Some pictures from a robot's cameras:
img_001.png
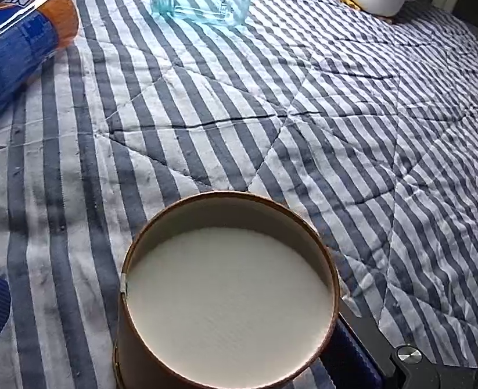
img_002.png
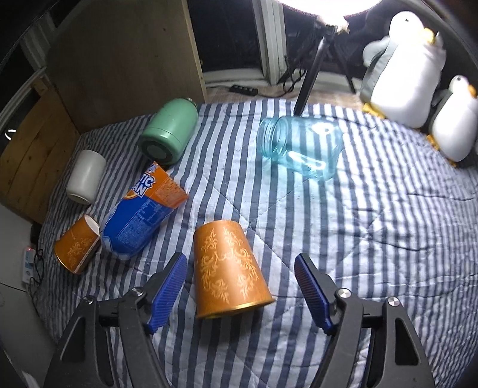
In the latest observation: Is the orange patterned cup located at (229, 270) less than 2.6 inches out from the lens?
No.
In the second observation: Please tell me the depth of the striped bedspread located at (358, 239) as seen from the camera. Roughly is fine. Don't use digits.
Seven inches.
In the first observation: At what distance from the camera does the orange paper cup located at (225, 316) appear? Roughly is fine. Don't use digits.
Three inches.
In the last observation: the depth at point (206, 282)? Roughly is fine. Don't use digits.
Six inches.
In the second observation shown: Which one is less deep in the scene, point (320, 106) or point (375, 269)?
Point (375, 269).
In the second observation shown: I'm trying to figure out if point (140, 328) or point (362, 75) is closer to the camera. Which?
Point (140, 328).
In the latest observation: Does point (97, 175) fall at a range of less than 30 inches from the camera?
Yes.
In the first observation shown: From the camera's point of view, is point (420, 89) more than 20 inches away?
No.
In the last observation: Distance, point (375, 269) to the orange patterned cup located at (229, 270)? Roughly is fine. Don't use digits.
Seven inches.
